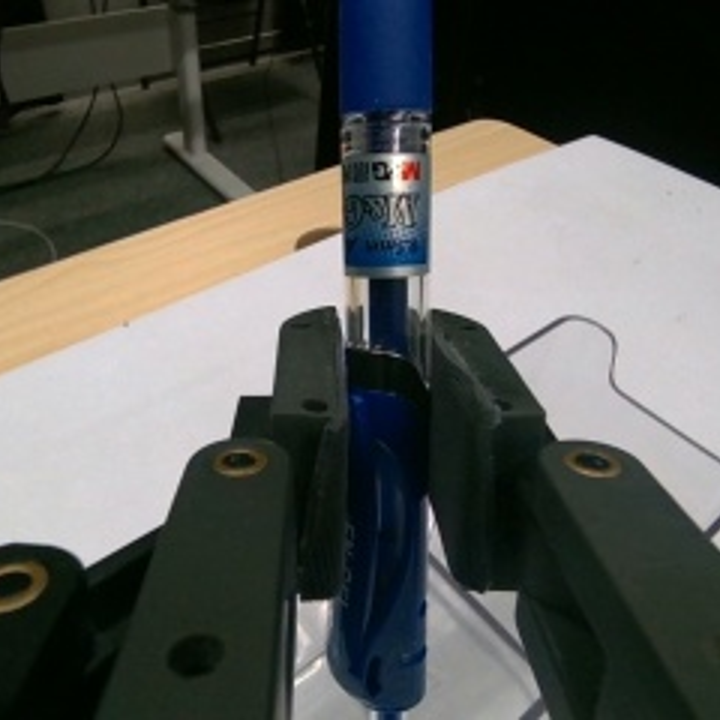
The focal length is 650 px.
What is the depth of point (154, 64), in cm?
148.6
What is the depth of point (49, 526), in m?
0.237
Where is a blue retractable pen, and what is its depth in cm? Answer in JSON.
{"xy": [397, 100], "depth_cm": 9.0}
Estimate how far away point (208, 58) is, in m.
2.054
